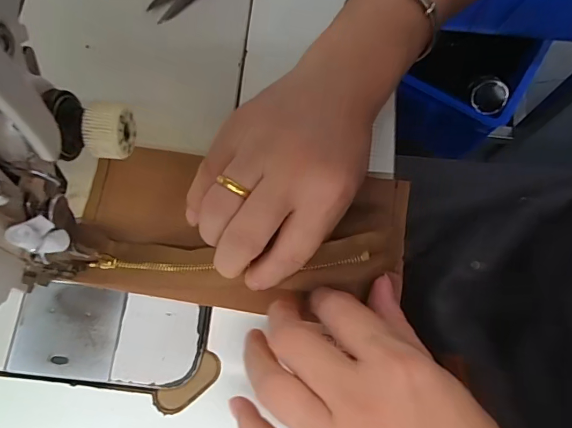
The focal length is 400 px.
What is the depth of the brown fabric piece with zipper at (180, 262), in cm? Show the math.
Opposite edges: (71, 228), (402, 268)
Physical size ≈ 21.2 cm
Apparent size = √((402 − 71)² + (268 − 228)²) = 333 px
Distance from the camera = focal length × physical size ÷ apparent size = 400 × 21.2 ÷ 333 = 25.5 cm
